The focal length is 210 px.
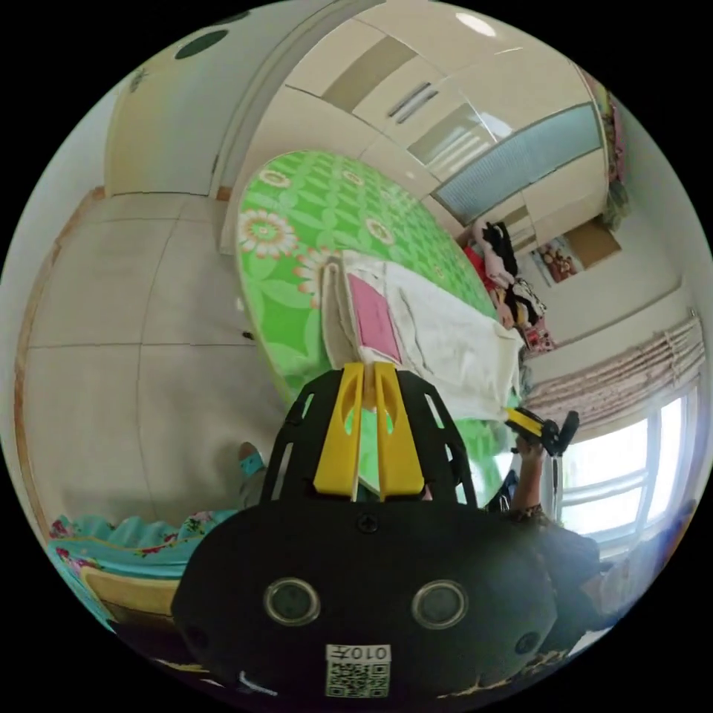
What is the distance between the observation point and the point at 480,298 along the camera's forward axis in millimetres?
875

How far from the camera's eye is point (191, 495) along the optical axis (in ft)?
2.076

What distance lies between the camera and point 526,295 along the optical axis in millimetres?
1609

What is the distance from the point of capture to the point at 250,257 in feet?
0.750

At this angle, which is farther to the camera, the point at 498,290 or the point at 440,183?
the point at 498,290

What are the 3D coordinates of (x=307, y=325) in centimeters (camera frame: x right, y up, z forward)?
(-6.3, 4.7, 25.1)

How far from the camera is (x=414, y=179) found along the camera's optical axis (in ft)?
2.950

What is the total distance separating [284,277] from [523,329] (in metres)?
2.687

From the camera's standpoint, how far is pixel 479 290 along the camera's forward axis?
92.3 cm

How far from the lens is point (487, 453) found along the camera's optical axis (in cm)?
44.8

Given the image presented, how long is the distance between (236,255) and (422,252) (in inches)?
20.92

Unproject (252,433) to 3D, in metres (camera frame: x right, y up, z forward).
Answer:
(-0.530, -0.349, 0.935)

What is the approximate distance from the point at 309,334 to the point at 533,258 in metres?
2.960

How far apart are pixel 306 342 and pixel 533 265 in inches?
115.76

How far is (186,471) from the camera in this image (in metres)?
0.663

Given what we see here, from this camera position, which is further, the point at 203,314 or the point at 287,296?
the point at 203,314

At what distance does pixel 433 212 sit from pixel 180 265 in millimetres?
1662

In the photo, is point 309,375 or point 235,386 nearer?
point 309,375

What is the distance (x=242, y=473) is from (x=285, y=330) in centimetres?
92.8

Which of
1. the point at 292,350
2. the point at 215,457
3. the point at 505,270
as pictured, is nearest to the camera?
the point at 292,350

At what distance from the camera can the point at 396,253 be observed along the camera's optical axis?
17.97 inches

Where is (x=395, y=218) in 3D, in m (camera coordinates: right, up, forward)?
(0.115, 0.444, 0.547)

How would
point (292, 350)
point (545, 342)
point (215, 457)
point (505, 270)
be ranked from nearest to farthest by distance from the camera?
point (292, 350)
point (215, 457)
point (505, 270)
point (545, 342)
